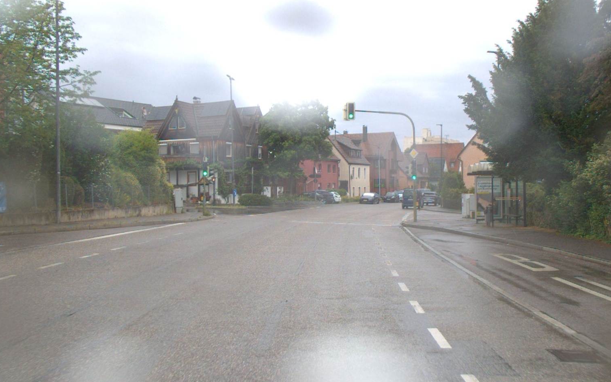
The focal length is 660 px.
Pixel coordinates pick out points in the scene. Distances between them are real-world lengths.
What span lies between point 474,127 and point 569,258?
33.2 feet

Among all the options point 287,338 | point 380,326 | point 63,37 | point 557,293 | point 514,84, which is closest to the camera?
point 287,338

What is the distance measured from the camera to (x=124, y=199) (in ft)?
105

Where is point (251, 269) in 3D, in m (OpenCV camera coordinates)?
(-1.12, 1.55, 13.61)

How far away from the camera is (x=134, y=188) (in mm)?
34381

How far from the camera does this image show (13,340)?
686 cm

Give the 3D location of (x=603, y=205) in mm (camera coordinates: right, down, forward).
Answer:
(8945, 407, 19378)

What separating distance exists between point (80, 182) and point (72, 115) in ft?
9.59

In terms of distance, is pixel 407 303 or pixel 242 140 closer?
pixel 407 303

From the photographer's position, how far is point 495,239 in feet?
71.8

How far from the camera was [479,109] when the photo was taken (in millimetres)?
24754

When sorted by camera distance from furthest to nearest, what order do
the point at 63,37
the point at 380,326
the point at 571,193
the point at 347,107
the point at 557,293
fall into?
the point at 347,107, the point at 63,37, the point at 571,193, the point at 557,293, the point at 380,326

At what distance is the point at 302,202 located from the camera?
219 ft

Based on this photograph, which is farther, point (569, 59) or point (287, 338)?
point (569, 59)

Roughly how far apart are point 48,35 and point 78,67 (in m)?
1.76

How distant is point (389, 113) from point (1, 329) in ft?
106

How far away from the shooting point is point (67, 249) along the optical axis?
16613 mm

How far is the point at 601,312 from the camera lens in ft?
28.7

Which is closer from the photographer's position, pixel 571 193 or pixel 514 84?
pixel 571 193

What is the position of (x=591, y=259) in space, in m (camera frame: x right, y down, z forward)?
(6.52, 1.49, 14.73)

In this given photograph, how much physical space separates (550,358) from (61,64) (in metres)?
24.9

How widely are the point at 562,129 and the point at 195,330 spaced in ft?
56.9

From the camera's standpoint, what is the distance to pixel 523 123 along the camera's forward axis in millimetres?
21934
